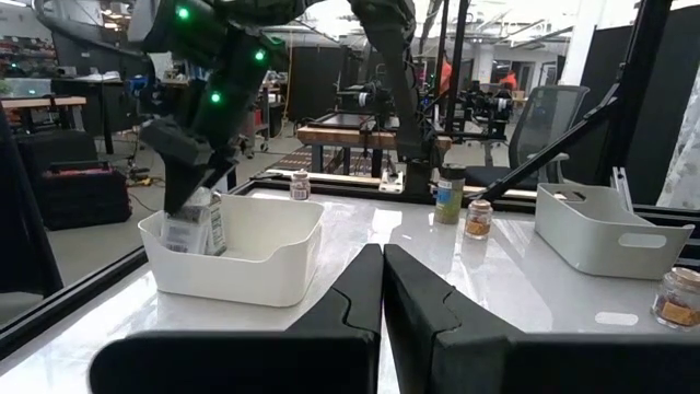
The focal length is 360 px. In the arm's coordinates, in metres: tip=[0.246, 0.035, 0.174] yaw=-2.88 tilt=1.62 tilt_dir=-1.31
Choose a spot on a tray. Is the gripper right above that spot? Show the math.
Tray: at (246, 276)
Where the gripper would land: below the image
Offset right in the image ≈ -0.119 m
Offset up in the image ≈ 0.232 m
Image right, in the arm's axes = (cos(yaw), sin(yaw)) = (cos(-2.88), sin(-2.88)) = (-0.966, -0.259)
Image up, in the arm's axes = (-sin(yaw), cos(yaw)) = (0.259, -0.966)
Move = offset right * image right + offset up * image up = -0.119 * (-0.966, -0.259) + 0.232 * (0.259, -0.966) = (0.175, -0.193) m
New position = tip + move = (0.246, 0.035) + (0.175, -0.193) = (0.421, -0.158) m
Distance to move = sqrt(0.175^2 + (-0.193)^2) = 0.261 m
Lined up (within 0.02 m)? 0.261 >= 0.02, so no
